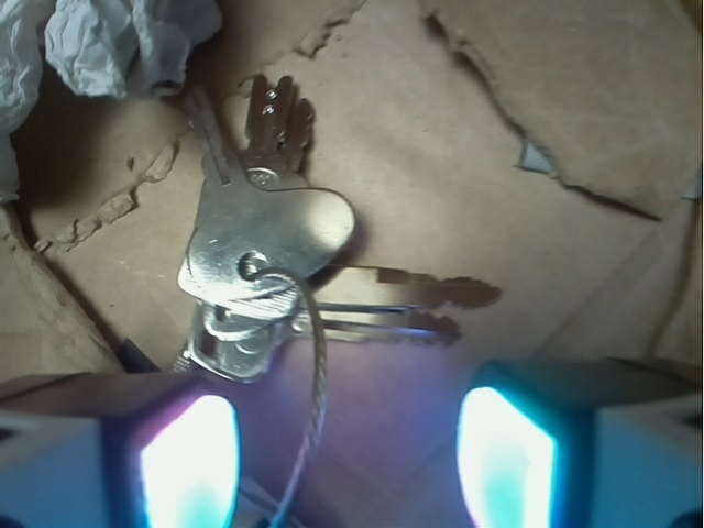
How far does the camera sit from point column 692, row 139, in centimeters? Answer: 7.1 cm.
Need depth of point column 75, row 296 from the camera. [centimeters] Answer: 8.0 cm.
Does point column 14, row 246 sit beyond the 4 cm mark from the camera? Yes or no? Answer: Yes.
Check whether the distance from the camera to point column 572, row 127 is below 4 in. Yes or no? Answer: Yes.
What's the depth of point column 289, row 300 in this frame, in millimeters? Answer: 73 mm.
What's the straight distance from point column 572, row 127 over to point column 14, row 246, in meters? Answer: 0.131 m.
